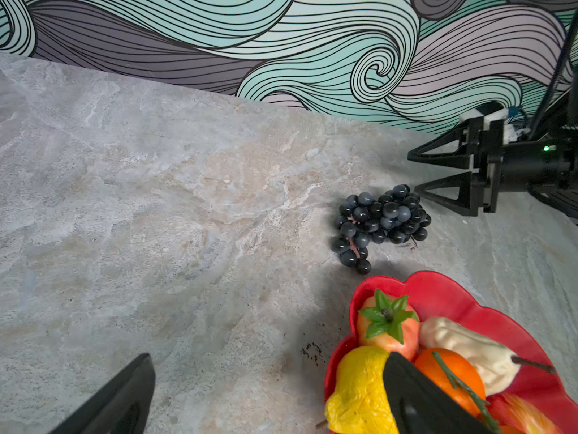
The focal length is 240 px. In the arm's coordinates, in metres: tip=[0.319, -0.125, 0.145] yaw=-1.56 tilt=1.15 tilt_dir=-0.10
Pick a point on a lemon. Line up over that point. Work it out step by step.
Lemon: at (357, 409)
Spot straight below the gripper: (228, 395)
Error right in the image ≈ 0.077 m
Error up in the image ≈ -0.012 m
Image right, in the arm's axes = (cos(yaw), sin(yaw)) = (cos(-1.56), sin(-1.56)) = (0.011, -1.000)
Image up, in the arm's axes = (-sin(yaw), cos(yaw)) = (1.000, 0.011)
Move = error right × image right + error up × image up = 0.077 × (0.011, -1.000) + (-0.012) × (1.000, 0.011) = (-0.011, -0.077) m
Target = tip + move = (0.319, -0.125) + (-0.011, -0.077) = (0.308, -0.202) m
Length of the move = √((-0.011)² + (-0.077)²) = 0.078 m
Already lined up (within 0.02 m)? 0.078 ≥ 0.02, so no
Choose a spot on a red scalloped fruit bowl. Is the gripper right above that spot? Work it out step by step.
Red scalloped fruit bowl: at (438, 297)
Spot straight below the gripper: (228, 395)
Error right in the image ≈ 0.218 m
Error up in the image ≈ 0.085 m
Image right, in the arm's axes = (cos(yaw), sin(yaw)) = (cos(-1.56), sin(-1.56)) = (0.011, -1.000)
Image up, in the arm's axes = (-sin(yaw), cos(yaw)) = (1.000, 0.011)
Move = error right × image right + error up × image up = 0.218 × (0.011, -1.000) + 0.085 × (1.000, 0.011) = (0.087, -0.217) m
Target = tip + move = (0.319, -0.125) + (0.087, -0.217) = (0.406, -0.342) m
Length of the move = √(0.087² + (-0.217)²) = 0.234 m
Lined up (within 0.02 m)? 0.234 ≥ 0.02, so no
